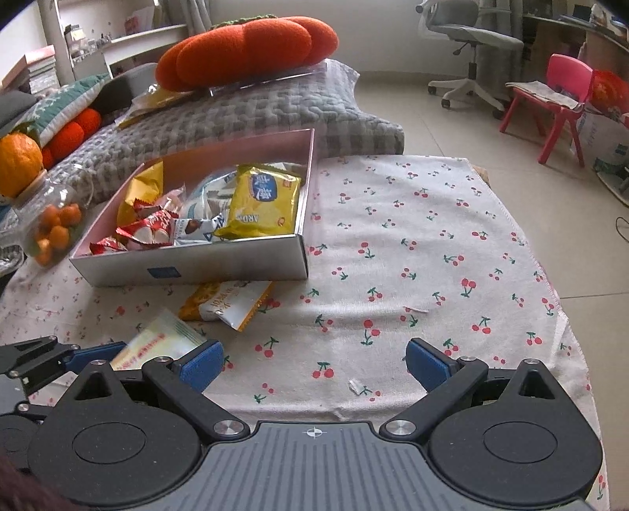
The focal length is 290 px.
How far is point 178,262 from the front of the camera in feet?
0.720

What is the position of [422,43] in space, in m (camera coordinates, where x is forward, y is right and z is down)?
(1.489, 0.748, -1.598)

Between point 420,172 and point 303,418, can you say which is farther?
point 420,172

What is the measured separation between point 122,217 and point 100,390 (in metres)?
0.256

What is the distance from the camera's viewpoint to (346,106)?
0.358m

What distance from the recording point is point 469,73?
4.140ft

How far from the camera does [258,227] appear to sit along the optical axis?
211mm

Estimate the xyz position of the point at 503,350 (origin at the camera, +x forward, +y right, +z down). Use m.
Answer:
(0.164, 0.127, 0.054)

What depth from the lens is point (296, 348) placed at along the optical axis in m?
0.192

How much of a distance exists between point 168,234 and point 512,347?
28.5cm

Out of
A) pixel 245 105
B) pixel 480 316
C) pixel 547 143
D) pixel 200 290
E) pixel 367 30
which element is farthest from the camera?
pixel 367 30

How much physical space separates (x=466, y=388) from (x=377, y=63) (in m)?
2.235

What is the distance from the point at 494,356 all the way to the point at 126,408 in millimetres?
199

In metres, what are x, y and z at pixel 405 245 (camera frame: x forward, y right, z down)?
(0.241, 0.077, -0.022)

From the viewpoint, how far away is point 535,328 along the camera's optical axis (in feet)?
0.555

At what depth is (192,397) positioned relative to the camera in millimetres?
67

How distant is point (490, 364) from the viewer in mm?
160

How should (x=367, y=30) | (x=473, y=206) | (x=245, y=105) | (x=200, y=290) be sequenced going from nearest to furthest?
(x=200, y=290), (x=473, y=206), (x=245, y=105), (x=367, y=30)

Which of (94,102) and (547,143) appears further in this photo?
(547,143)

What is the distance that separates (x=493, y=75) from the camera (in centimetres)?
128.1

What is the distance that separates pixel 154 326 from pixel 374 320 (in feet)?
0.564

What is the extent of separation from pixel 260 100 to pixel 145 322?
0.336m

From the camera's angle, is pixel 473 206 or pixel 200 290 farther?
pixel 473 206
